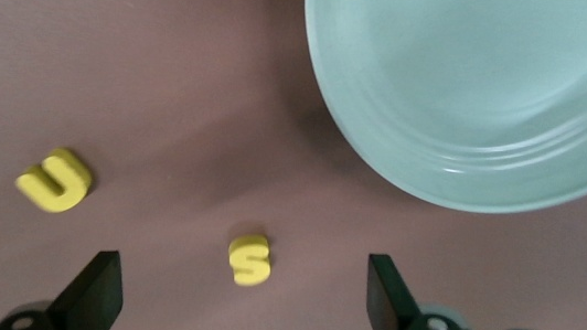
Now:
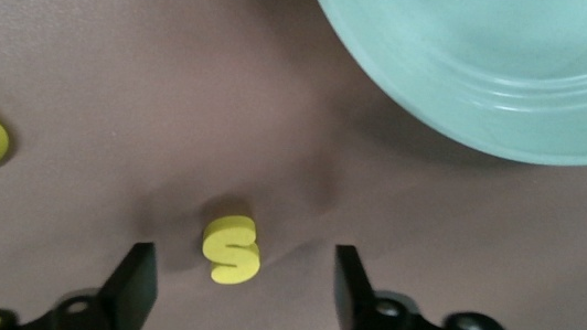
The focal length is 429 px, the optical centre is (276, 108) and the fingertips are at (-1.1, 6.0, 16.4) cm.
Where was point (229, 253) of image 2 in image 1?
[249, 263]
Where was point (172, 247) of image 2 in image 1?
[206, 258]
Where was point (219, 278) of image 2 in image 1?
[239, 281]
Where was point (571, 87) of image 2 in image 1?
[494, 153]
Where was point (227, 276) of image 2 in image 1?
[246, 279]
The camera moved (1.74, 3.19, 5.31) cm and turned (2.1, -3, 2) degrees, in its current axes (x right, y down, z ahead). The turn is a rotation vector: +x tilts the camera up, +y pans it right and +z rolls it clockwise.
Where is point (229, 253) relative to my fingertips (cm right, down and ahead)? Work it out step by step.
Same point in image 1: (249, 263)
Lens distortion: small
With the camera's turn undone = (249, 263) rotated by (-2.1, 3, -2) degrees = (277, 281)
Parallax in x = 277 - 229 = 48 px
Pixels from centre = 277 - 276 = 1 px
Depth = (focal length · move right - pixels from centre · move ahead) / parallax = (429 · 1.74 - 1 · 5.31) / 48 = (746.46 - 5.31) / 48 = 741.15 / 48 = 15.4 cm
Right of the camera = (x - centre x) · depth / focal length = (229 - 276) · 15.4 / 429 = -1.7 cm
Down from the camera = (y - centre y) · depth / focal length = (253 - 108) · 15.4 / 429 = 5.2 cm
From the fingertips = (right, down, depth) - fingertips = (-1.7, 5.2, 15.4) - (-1.1, 6.0, 16.4) = (-0.6, -0.8, -1.0) cm
Between the fingers? yes
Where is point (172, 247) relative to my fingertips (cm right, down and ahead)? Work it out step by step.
Same point in image 1: (206, 258)
Lens distortion: small
With the camera's turn undone = (206, 258) rotated by (-2.1, 3, -2) degrees = (234, 277)
Parallax in x = 234 - 172 = 62 px
Pixels from centre = 234 - 276 = -42 px
Depth = (focal length · move right - pixels from centre · move ahead) / parallax = (429 · 1.74 - (-42) · 5.31) / 62 = (746.46 - (-223.02)) / 62 = 969.48 / 62 = 15.6 cm
Right of the camera = (x - centre x) · depth / focal length = (172 - 276) · 15.6 / 429 = -3.8 cm
Down from the camera = (y - centre y) · depth / focal length = (247 - 108) · 15.6 / 429 = 5.1 cm
From the fingertips = (right, down, depth) - fingertips = (-3.8, 5.1, 15.6) - (-1.1, 6.0, 16.4) = (-2.7, -0.9, -0.8) cm
Between the fingers? maybe
